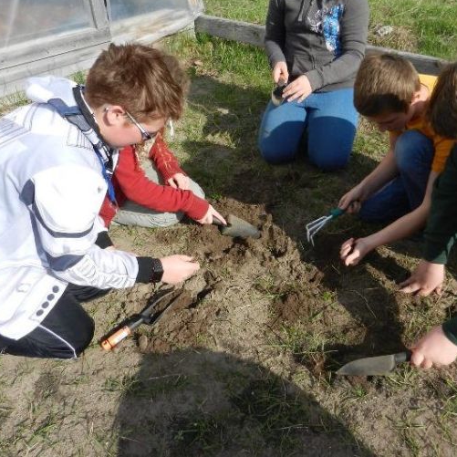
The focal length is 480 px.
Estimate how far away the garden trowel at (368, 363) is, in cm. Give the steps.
Endpoints: (336, 371), (408, 360)
Actual size ~ 33.4 cm
Size in the image = sqrt((408 - 336)**2 + (371 - 360)**2) = 73 px
Distance = focal length * actual size / size in the image = 480 * 33.4 / 73 = 219.6 cm
